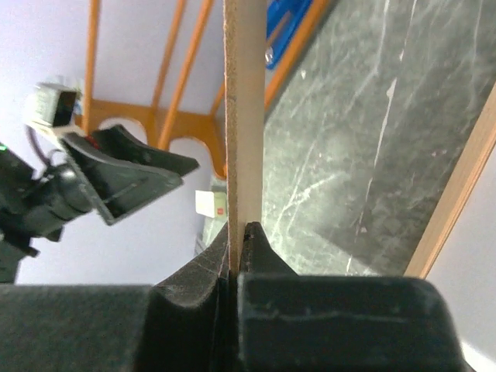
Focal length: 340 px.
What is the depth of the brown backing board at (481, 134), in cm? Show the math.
Actual span: about 2.0 cm
Edges: (473, 130), (495, 142)
Apparent span = sqrt((495 - 473)^2 + (142 - 130)^2) = 25 px
Distance = focal length * actual span / apparent span = 340 * 2.0 / 25 = 27.2 cm
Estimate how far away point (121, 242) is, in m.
0.819
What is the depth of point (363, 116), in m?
0.409
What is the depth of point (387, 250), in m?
0.371
